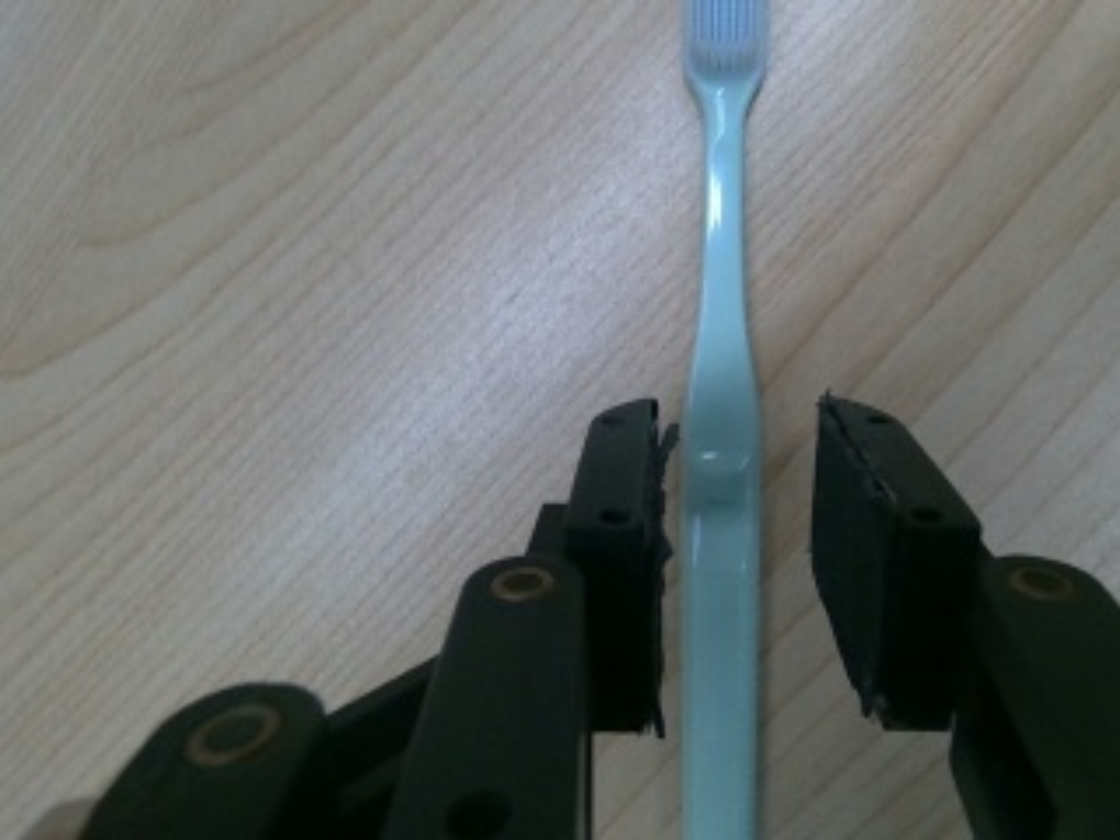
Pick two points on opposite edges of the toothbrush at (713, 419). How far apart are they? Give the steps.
True span ≈ 1.1 cm
Edge pixels: (684, 419), (757, 420)
Span in the image = √((757 - 684)² + (420 - 419)²) = 73 px
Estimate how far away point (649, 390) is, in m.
0.125
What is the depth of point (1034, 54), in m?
0.113
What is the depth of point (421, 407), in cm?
12.8
